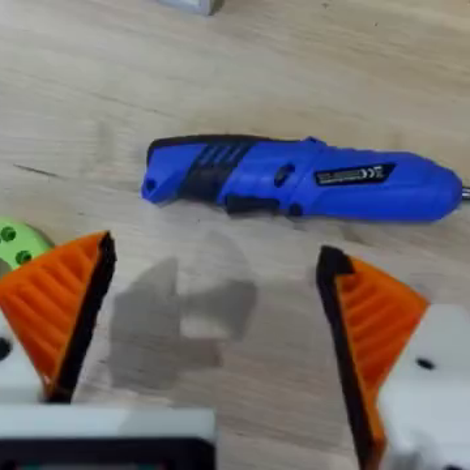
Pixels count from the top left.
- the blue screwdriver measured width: 5 cm
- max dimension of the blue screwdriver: 20 cm
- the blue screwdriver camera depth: 29 cm
